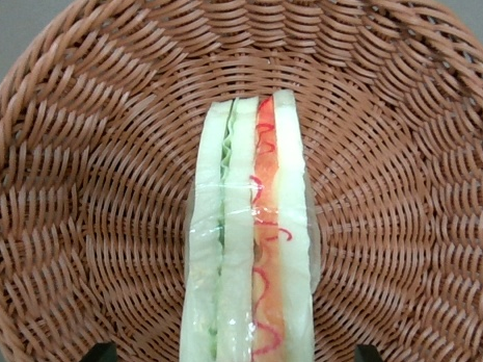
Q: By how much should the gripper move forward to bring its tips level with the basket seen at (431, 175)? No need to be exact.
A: 3 in.
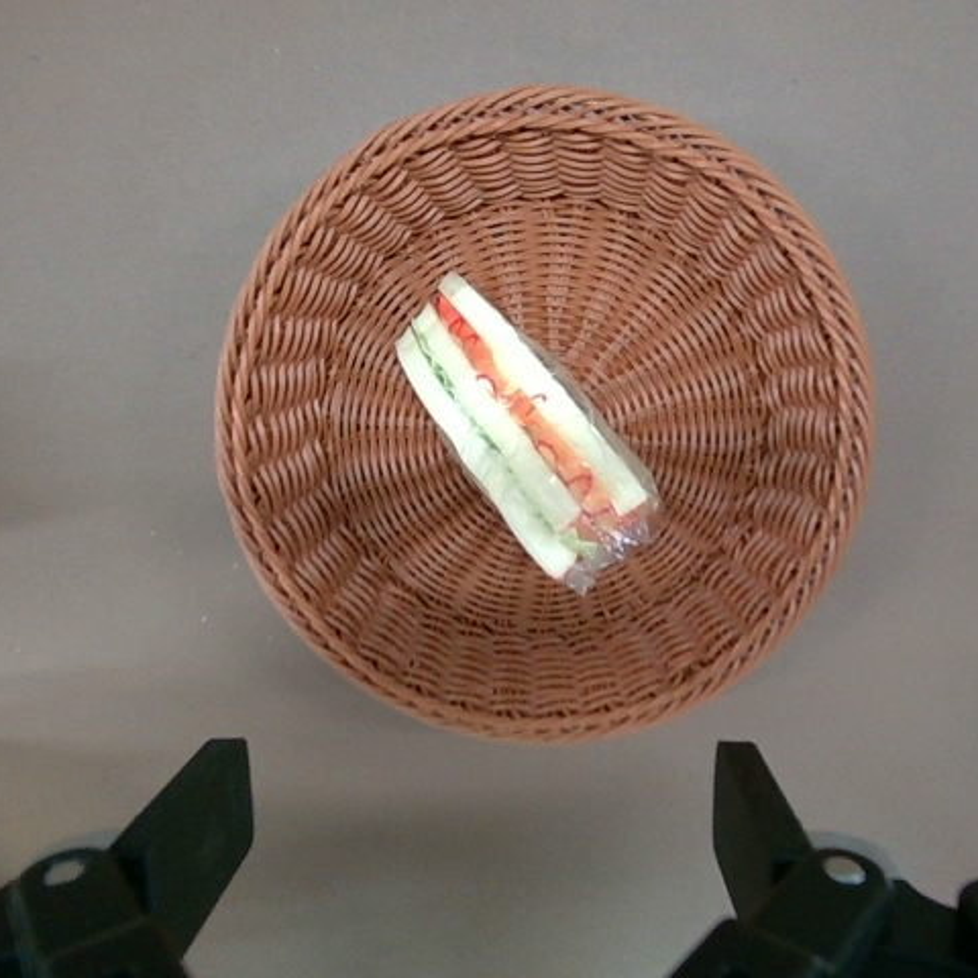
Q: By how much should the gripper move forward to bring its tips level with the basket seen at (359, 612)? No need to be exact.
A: 9 in.
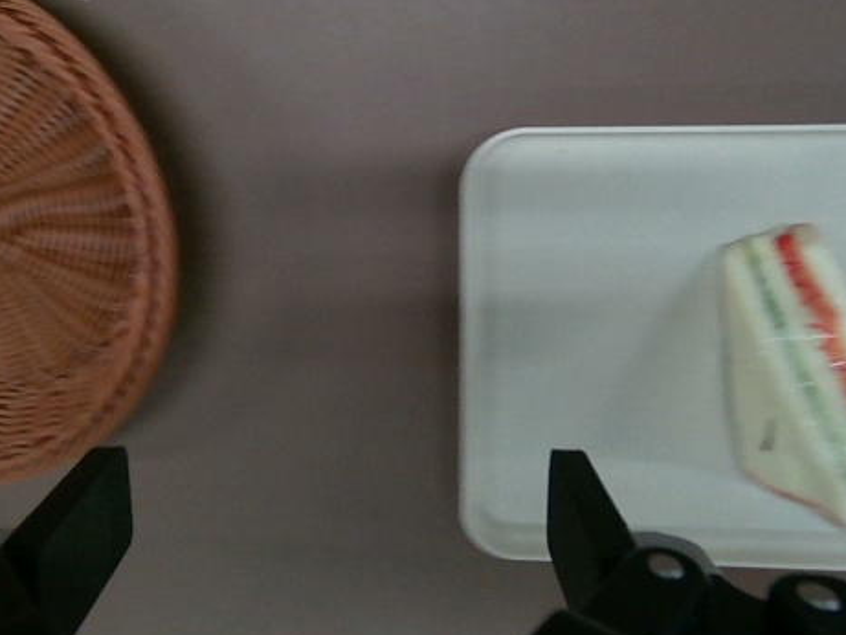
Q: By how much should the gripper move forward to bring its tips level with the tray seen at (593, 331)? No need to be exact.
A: 9 in.
